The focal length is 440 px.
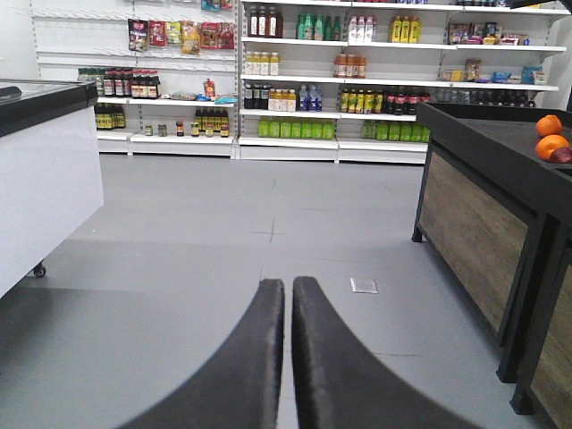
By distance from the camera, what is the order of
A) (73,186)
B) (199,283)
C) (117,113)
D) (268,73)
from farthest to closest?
(117,113) > (268,73) > (199,283) > (73,186)

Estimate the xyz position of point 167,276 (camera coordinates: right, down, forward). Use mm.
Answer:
(-525, 351, 2016)

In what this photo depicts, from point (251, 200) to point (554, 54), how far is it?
3023 millimetres

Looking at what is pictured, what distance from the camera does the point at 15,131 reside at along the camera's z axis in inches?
49.76

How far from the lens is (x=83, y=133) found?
169.3 centimetres

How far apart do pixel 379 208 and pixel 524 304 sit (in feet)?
5.292

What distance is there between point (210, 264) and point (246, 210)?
73.0cm

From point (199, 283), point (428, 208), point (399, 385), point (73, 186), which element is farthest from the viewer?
point (428, 208)

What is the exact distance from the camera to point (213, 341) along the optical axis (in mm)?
1596

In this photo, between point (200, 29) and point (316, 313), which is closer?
point (316, 313)

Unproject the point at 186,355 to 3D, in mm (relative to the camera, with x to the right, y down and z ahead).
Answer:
(-331, 535, 1525)

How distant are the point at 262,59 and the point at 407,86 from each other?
1333mm

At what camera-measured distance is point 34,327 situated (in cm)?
163.9

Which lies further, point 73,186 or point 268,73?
point 268,73

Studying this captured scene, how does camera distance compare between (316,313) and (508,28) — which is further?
(508,28)

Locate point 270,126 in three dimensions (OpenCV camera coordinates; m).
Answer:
(-0.117, -0.669, 4.041)

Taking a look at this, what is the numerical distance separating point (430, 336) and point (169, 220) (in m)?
1.595

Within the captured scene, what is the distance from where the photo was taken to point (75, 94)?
1615 millimetres

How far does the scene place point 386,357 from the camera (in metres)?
1.556

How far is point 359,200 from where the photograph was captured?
10.032 ft

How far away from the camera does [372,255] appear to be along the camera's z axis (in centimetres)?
228.6

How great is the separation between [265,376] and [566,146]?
5.397 feet

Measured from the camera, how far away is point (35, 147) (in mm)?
1374
